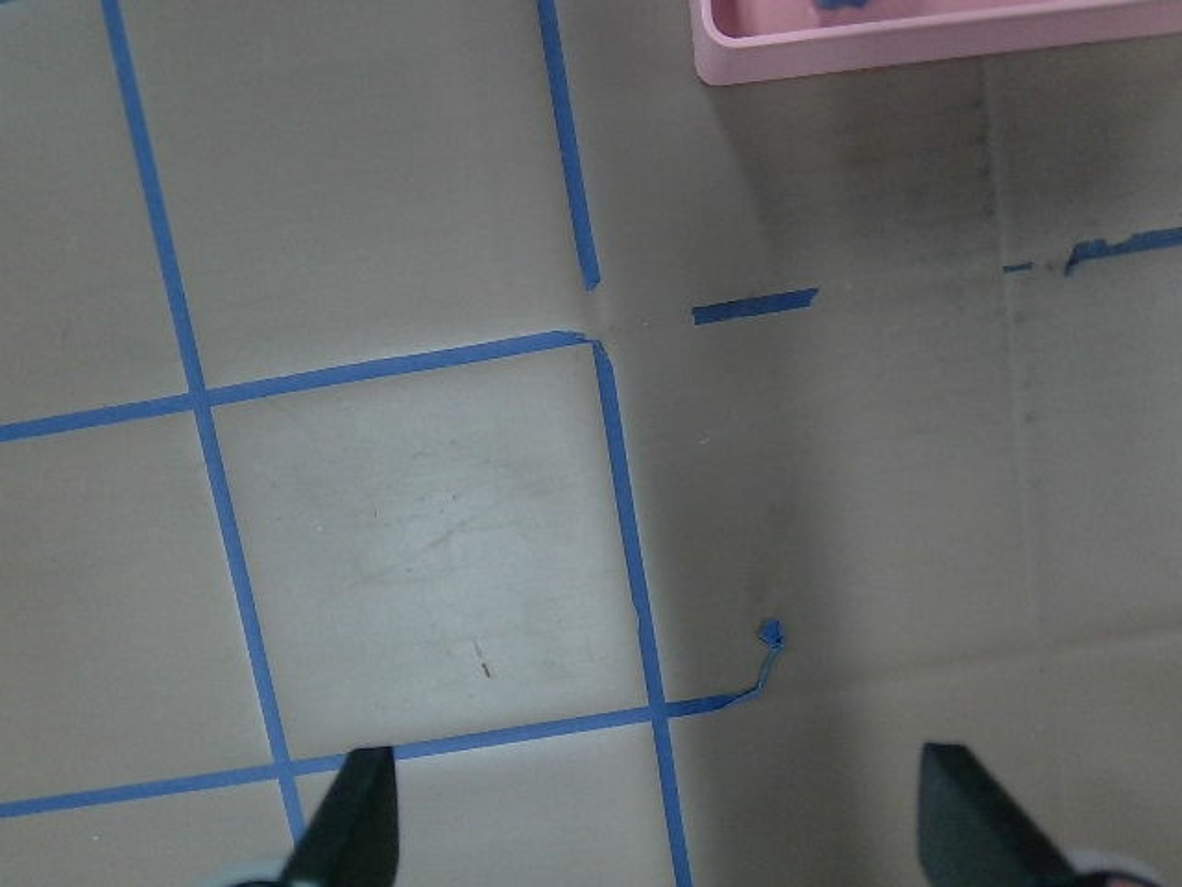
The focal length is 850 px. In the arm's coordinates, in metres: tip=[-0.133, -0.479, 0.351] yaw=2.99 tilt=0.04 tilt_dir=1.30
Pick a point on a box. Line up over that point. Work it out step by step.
Box: pixel (926, 56)
Going straight down, the gripper lands at: (619, 455)
Error right in the picture ≈ 0.163 m
Error up in the picture ≈ 0.216 m
Picture right, in the arm's axes = (cos(yaw), sin(yaw)) = (cos(2.99), sin(2.99)) = (-0.989, 0.151)
Picture up, in the arm's axes = (-sin(yaw), cos(yaw)) = (-0.151, -0.989)
Move = error right · picture right + error up · picture up = 0.163 · (-0.989, 0.151) + 0.216 · (-0.151, -0.989) = (-0.194, -0.189) m
Goal = tip + move = (-0.133, -0.479) + (-0.194, -0.189) = (-0.327, -0.668) m
Length of the move = √((-0.194)² + (-0.189)²) = 0.271 m
Lined up to begin with (within 0.02 m)? 0.271 ≥ 0.02, so no
